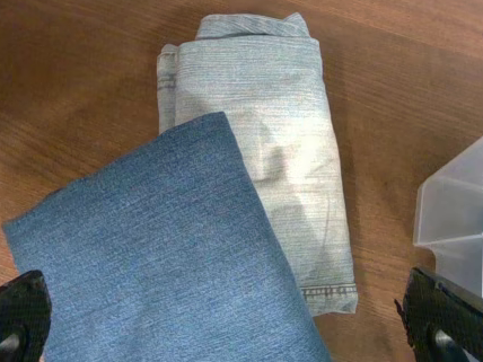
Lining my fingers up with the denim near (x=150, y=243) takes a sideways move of 1.9 inches to the left.
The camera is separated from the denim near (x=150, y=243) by 9.0 inches.
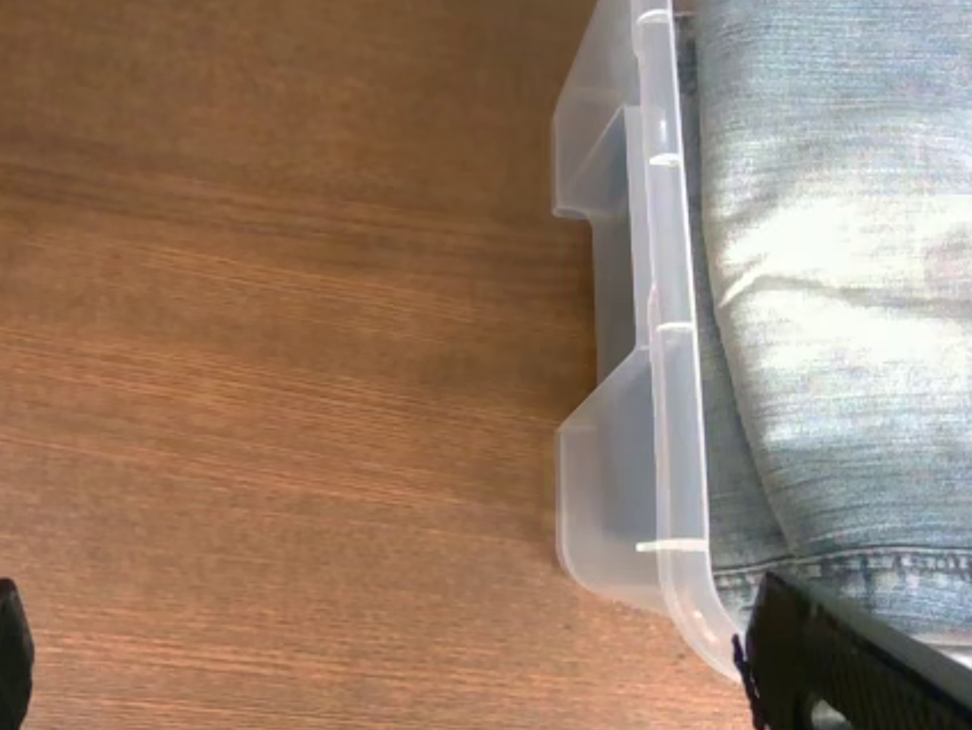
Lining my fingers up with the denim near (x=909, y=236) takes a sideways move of 6.7 inches to the right.
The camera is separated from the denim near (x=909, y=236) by 9.5 inches.
